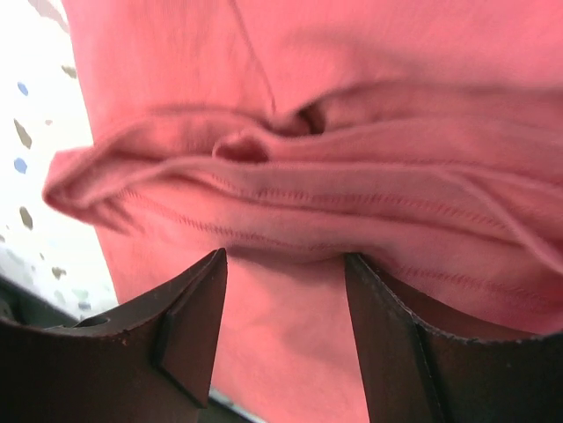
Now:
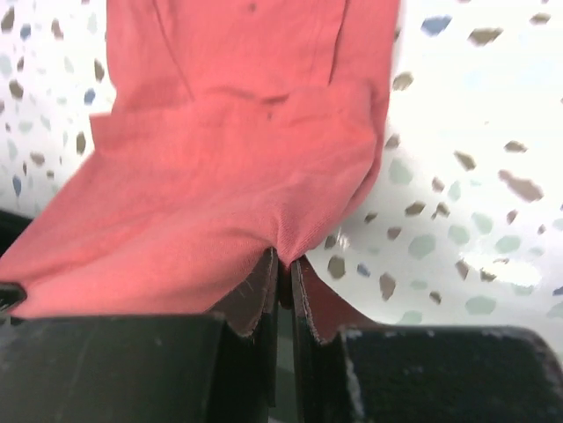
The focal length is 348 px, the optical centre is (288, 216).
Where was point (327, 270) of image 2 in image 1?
out of view
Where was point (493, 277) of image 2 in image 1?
out of view
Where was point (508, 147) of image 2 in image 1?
out of view
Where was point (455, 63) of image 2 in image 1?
out of view
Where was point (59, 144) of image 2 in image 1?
[0, 210]
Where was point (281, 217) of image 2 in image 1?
moved
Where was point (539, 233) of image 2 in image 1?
out of view
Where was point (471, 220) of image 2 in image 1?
out of view
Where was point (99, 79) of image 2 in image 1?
[28, 148]
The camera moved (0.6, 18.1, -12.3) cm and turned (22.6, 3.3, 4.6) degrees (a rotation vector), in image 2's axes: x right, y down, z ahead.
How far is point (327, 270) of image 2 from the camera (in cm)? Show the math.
Same point in image 1: out of view, so can't triangulate
Depth by eye ≈ 27.7 cm
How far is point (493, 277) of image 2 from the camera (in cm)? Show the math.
Same point in image 1: out of view, so can't triangulate
Depth by eye ≈ 24.2 cm
